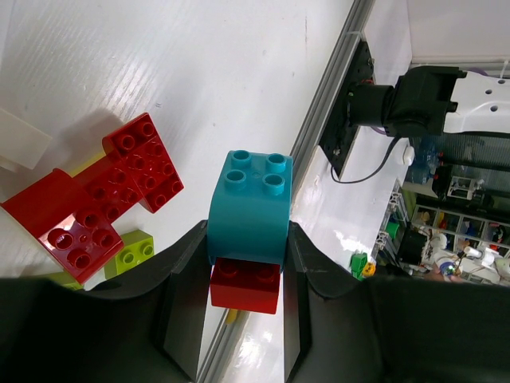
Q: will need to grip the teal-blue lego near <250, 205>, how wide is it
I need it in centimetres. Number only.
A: 3.1
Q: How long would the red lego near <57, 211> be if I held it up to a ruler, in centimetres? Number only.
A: 5.5
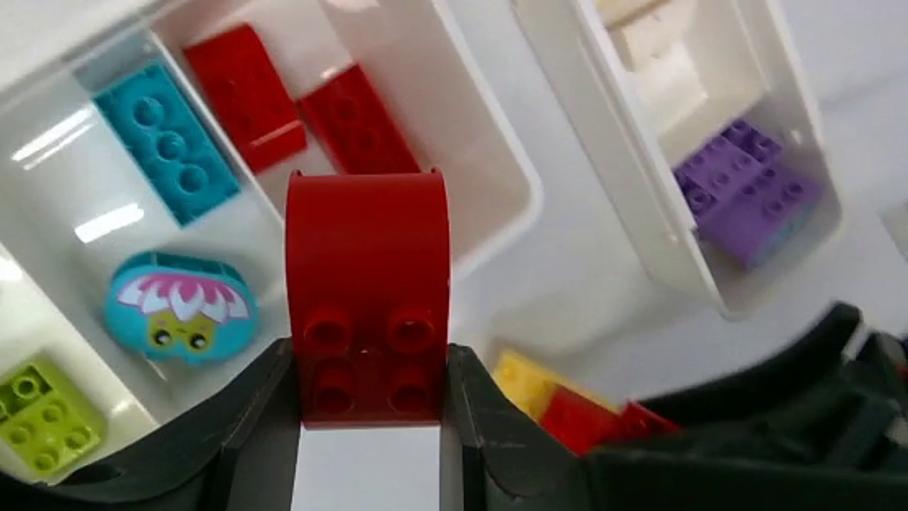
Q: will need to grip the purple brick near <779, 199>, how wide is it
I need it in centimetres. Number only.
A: 5.7
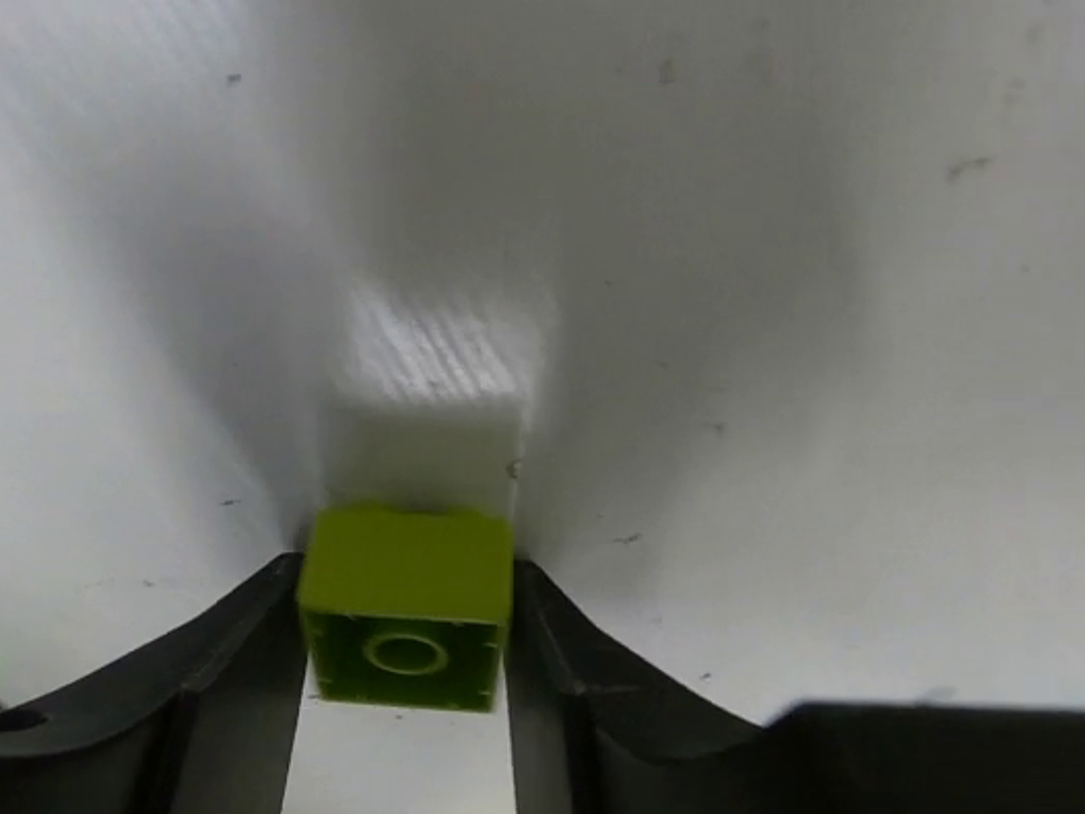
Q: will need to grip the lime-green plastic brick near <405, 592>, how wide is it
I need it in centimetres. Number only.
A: 3.2
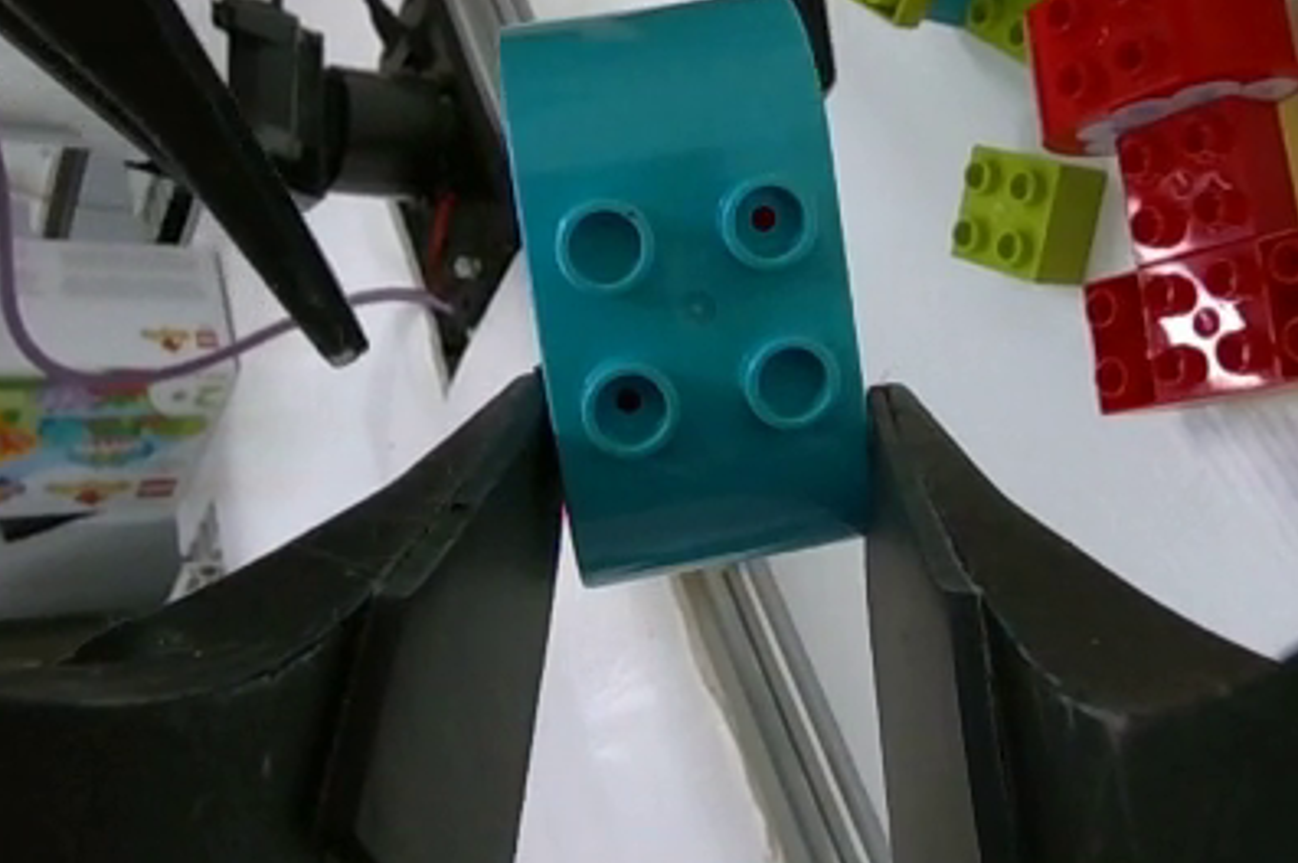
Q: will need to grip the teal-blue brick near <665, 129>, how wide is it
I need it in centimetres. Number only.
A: 3.1
